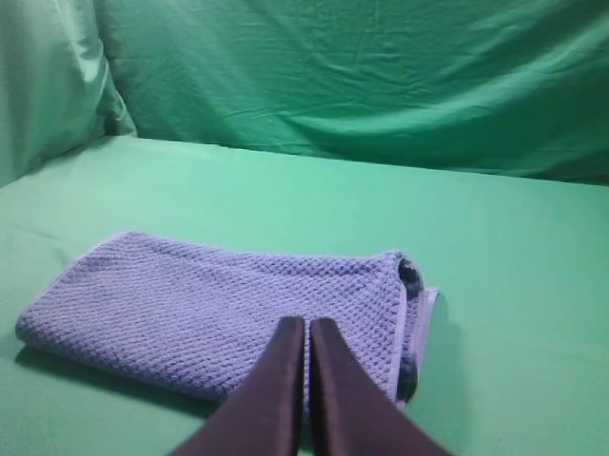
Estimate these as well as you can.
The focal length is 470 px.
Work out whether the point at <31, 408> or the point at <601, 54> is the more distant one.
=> the point at <601, 54>
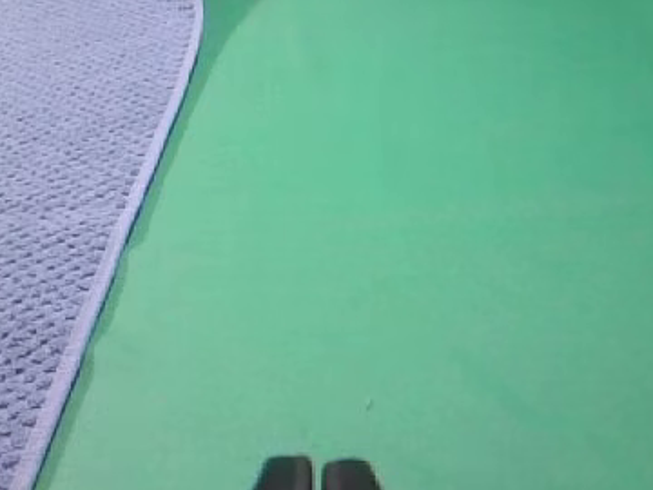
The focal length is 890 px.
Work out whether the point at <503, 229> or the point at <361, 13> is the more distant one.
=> the point at <361, 13>
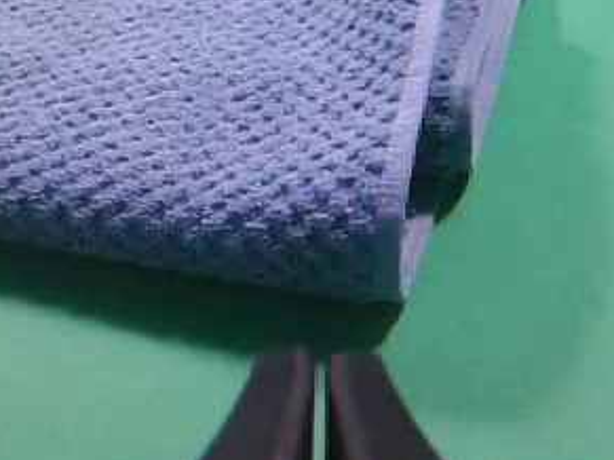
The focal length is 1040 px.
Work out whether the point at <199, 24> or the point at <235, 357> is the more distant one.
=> the point at <199, 24>
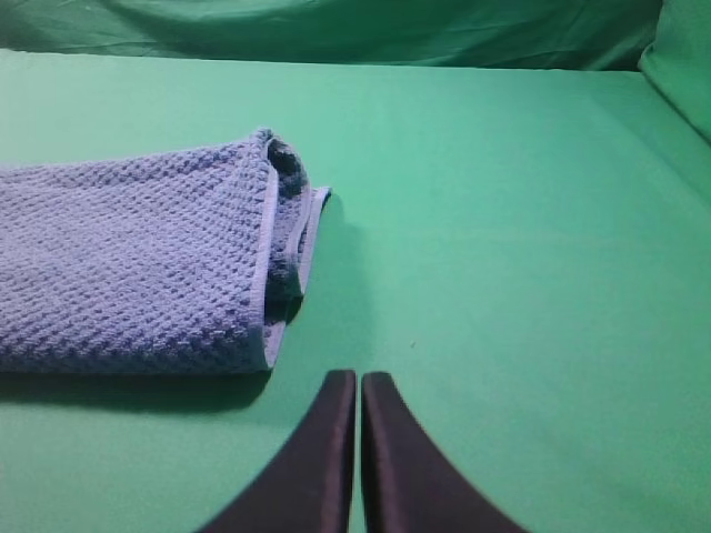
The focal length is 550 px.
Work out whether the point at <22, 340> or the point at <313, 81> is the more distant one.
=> the point at <313, 81>
